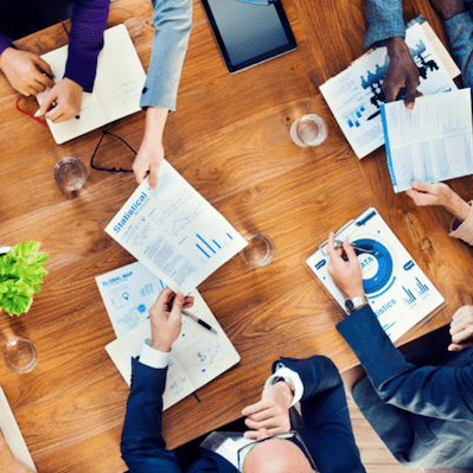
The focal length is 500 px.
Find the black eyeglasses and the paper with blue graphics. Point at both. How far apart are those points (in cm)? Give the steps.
Black eyeglasses: at (97, 147), depth ≈ 120.9 cm
Paper with blue graphics: at (174, 231), depth ≈ 119.1 cm
Offset across the image ≈ 27.4 cm
Depth offset = 120.9 - 119.1 = 1.8 cm
Total distance = sqrt(offset across the image^2 + depth offset^2) = sqrt(27.4^2 + 1.8^2) = 27.5 cm
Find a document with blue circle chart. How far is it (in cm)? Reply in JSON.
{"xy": [383, 275], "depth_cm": 122.8}
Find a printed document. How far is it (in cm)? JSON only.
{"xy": [368, 82], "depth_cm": 125.7}
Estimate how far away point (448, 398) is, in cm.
116.5
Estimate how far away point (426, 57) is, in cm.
127.9
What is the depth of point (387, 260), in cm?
122.8
